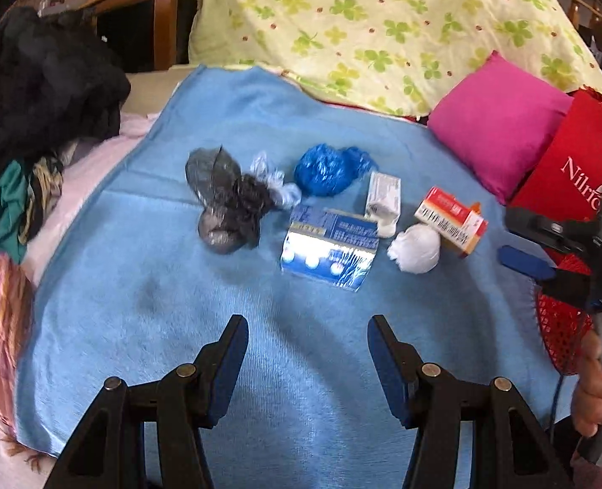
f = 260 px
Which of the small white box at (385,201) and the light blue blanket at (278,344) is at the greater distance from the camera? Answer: the small white box
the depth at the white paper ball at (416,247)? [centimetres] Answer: about 23.8 centimetres
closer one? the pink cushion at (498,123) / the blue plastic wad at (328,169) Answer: the blue plastic wad
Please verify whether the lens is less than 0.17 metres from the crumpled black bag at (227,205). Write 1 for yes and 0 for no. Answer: 0
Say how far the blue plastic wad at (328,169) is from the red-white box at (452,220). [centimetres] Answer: about 15.7 centimetres
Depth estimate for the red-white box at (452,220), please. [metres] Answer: about 0.257 metres
